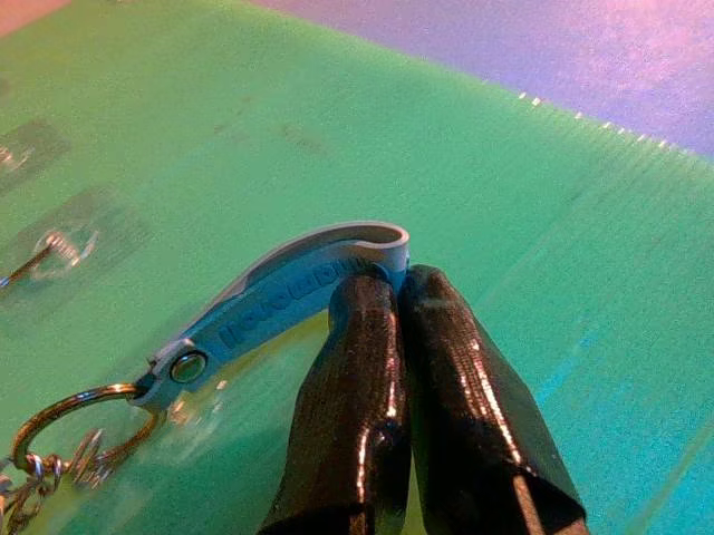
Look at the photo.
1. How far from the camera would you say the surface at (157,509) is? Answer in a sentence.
In camera coordinates, the surface at (157,509) has a depth of 0.101 m.
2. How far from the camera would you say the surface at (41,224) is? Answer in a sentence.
In camera coordinates, the surface at (41,224) has a depth of 0.178 m.
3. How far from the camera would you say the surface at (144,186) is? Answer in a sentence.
In camera coordinates, the surface at (144,186) has a depth of 0.177 m.
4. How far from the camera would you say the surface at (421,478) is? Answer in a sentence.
In camera coordinates, the surface at (421,478) has a depth of 0.070 m.
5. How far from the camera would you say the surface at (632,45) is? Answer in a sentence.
In camera coordinates, the surface at (632,45) has a depth of 0.170 m.
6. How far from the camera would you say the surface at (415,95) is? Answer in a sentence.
In camera coordinates, the surface at (415,95) has a depth of 0.175 m.
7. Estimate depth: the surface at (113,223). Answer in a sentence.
In this image, the depth of the surface at (113,223) is roughly 0.168 m.
